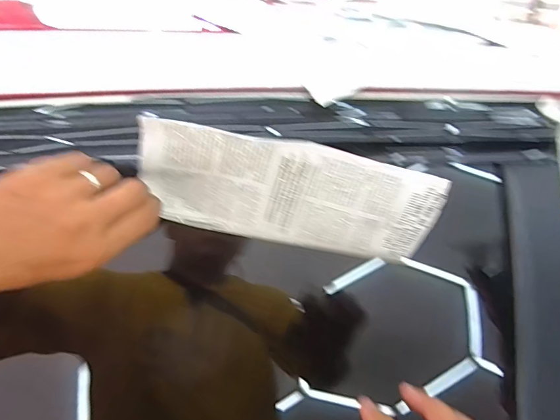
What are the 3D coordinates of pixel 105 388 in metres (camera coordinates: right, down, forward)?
(-0.301, 0.307, 0.705)

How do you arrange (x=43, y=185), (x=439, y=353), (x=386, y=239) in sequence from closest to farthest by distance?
1. (x=43, y=185)
2. (x=386, y=239)
3. (x=439, y=353)

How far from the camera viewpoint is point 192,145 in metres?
0.33

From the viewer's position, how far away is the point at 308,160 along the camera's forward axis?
0.34 meters

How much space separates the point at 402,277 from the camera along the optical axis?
4.474 ft

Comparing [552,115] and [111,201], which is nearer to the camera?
[111,201]

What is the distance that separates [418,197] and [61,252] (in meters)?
0.29

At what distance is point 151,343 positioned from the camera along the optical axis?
724mm

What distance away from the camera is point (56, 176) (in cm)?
28.3

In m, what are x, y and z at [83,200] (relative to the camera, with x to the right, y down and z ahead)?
(-0.141, -0.008, 0.285)

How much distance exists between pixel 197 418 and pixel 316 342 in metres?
0.28

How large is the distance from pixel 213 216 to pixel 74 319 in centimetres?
44.0

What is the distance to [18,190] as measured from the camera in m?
0.27

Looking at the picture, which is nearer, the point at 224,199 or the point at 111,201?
the point at 111,201

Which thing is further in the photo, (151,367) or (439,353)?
(439,353)

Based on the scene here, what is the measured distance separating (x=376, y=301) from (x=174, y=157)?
118.5cm

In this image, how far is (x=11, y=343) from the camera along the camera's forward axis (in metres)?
0.64

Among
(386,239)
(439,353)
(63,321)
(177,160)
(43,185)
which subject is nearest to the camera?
(43,185)

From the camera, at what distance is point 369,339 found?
1396mm

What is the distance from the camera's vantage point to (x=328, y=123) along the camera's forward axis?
0.41 meters

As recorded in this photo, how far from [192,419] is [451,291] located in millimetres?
926

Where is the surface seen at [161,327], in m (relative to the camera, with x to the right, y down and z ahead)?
(-0.214, 0.210, 0.728)

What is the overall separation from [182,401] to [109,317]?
199 mm
